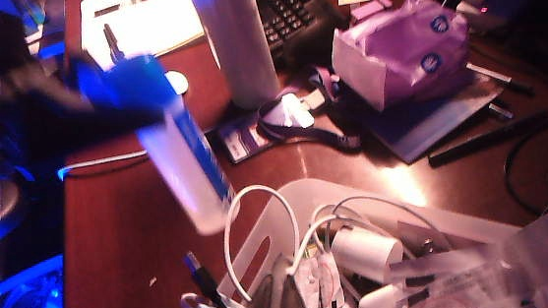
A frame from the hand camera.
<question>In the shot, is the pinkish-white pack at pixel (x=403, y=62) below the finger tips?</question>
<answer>No.</answer>
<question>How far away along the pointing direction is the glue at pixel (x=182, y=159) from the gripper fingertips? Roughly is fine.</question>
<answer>19 cm.</answer>
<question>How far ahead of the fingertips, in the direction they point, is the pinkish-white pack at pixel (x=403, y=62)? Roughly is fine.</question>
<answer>38 cm.</answer>
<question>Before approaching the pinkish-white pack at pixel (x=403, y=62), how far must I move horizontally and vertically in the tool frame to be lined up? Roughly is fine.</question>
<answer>Right by 9 cm, down by 13 cm.</answer>
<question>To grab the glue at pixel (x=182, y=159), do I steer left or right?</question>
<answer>Left.</answer>
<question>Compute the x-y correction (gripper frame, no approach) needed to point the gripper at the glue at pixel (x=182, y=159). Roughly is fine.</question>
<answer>Left by 9 cm, down by 12 cm.</answer>
